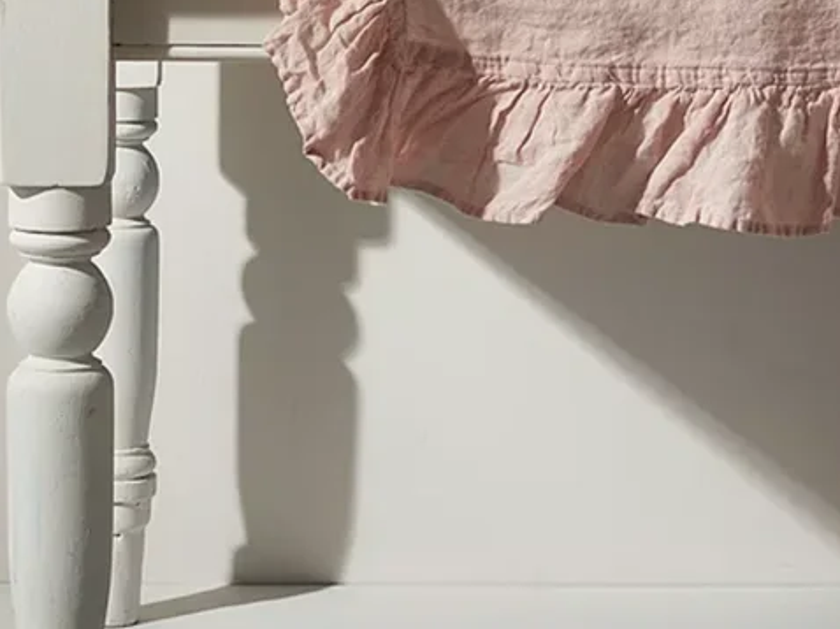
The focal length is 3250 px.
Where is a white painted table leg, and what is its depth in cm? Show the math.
Location: (132, 332)
Endpoints: (127, 622), (137, 64)
Size in the image = √((137 - 127)² + (622 - 64)²) = 558 px
Real size ≈ 50.0 cm
Depth = focal length × real size / size in the image = 3250 × 50.0 / 558 = 291.2 cm
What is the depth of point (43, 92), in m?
2.39
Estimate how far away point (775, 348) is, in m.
3.06
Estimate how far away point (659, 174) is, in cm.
235.2
